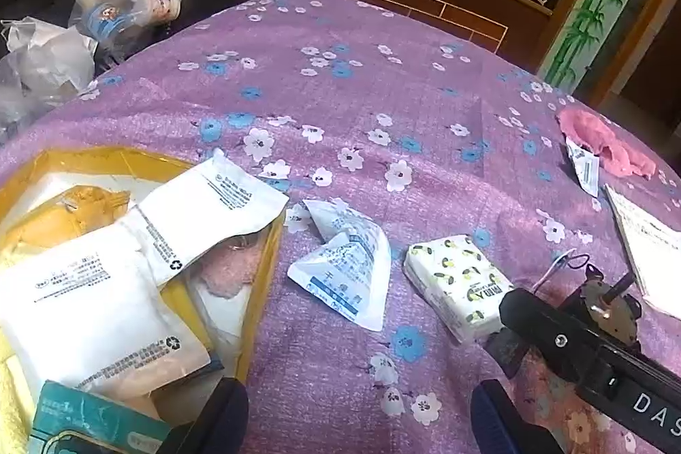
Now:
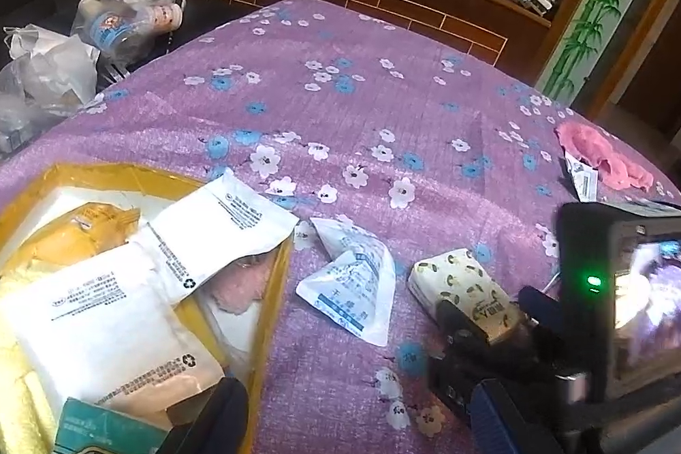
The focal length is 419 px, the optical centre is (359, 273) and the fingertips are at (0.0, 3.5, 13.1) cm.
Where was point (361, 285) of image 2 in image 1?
[354, 268]
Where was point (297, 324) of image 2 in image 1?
[289, 308]
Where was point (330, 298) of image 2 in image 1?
[323, 281]
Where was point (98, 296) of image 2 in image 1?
[82, 277]
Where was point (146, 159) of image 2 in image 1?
[138, 143]
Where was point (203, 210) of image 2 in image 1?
[192, 191]
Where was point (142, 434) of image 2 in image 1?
[121, 418]
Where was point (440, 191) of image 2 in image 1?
[438, 175]
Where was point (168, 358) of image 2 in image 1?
[151, 341]
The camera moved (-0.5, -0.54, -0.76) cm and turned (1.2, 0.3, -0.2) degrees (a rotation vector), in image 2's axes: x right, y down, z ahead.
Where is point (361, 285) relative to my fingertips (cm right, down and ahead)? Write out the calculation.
Same point in image 1: (354, 268)
Lens distortion: small
Corrected for the turn = (354, 268) rotated by (-1.2, -0.3, 0.2) degrees = (352, 277)
Disparity in x = 352 - 361 = -9 px, too small to triangulate
Estimated depth: about 25.6 cm
Right of the camera = (x - centre x) * depth / focal length = (361 - 359) * 25.6 / 419 = 0.1 cm
Down from the camera = (y - centre y) * depth / focal length = (285 - 273) * 25.6 / 419 = 0.7 cm
From the fingertips = (right, down, depth) - fingertips = (0.1, 0.7, 25.6) - (0.0, 3.5, 13.1) = (0.1, -2.8, 12.5) cm
Between the fingers? no
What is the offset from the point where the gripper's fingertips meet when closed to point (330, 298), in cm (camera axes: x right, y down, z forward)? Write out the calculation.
Same point in image 1: (323, 281)
Lens distortion: small
Corrected for the turn = (323, 281) rotated by (-1.2, -0.3, 0.2) degrees = (321, 290)
Disparity in x = 321 - 330 = -9 px, too small to triangulate
Estimated depth: about 25.3 cm
Right of the camera = (x - centre x) * depth / focal length = (330 - 359) * 25.3 / 419 = -1.8 cm
Down from the camera = (y - centre y) * depth / focal length = (298 - 273) * 25.3 / 419 = 1.5 cm
From the fingertips = (right, down, depth) - fingertips = (-1.8, 1.5, 25.3) - (0.0, 3.5, 13.1) = (-1.8, -2.0, 12.2) cm
Between the fingers? no
